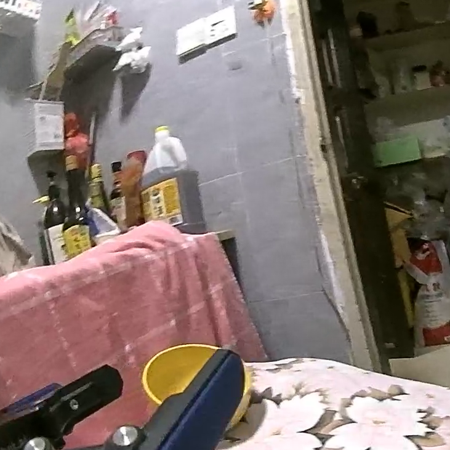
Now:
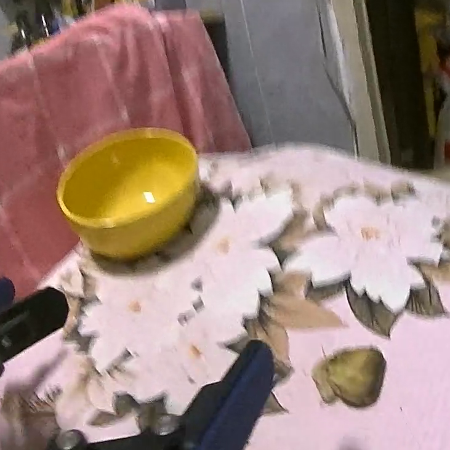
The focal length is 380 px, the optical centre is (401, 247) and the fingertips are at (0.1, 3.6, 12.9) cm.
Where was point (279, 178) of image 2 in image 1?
[308, 387]
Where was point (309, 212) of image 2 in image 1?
[336, 411]
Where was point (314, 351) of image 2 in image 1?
out of view
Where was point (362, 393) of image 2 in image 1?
out of view
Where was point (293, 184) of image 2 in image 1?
[321, 392]
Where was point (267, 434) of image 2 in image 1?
out of view
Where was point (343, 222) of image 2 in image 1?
[360, 416]
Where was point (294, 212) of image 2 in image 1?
[325, 410]
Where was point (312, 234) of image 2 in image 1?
[340, 424]
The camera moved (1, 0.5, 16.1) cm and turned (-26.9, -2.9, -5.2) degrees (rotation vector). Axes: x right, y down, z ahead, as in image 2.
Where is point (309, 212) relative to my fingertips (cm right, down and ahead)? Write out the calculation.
Same point in image 1: (336, 411)
Lens distortion: too large to triangulate
Depth ≈ 28.6 cm
Right of the camera ≈ -7.1 cm
Down from the camera ≈ -2.7 cm
Offset = (right, down, depth) - fingertips = (-7.1, -2.7, 28.6) - (0.1, 3.6, 12.9) = (-7.2, -6.3, 15.7) cm
Between the fingers? no
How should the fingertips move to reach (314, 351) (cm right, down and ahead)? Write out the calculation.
Same point in image 1: out of view, so can't triangulate
Depth ≈ 21.2 cm
Right of the camera ≈ -5.1 cm
Down from the camera ≈ 6.1 cm
Offset = (right, down, depth) - fingertips = (-5.1, 6.1, 21.2) - (0.1, 3.6, 12.9) = (-5.2, 2.5, 8.3) cm
Between the fingers? no
